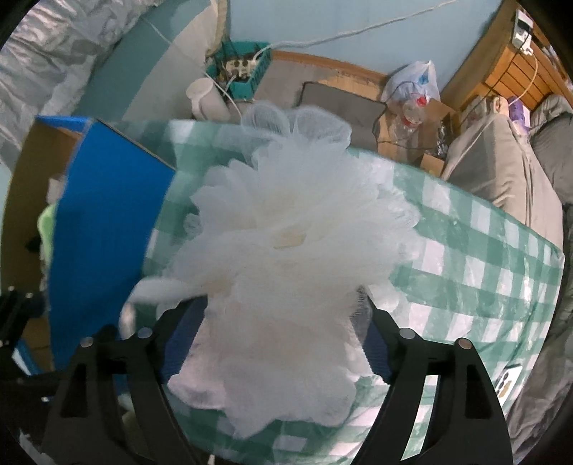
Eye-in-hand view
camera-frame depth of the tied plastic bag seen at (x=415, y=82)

Somewhere near 617 mm.

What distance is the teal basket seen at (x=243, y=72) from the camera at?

Somewhere near 854 mm.

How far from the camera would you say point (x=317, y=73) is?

Roughly 916 mm.

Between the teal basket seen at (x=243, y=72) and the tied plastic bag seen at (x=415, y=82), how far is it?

Somewhere around 784 mm.

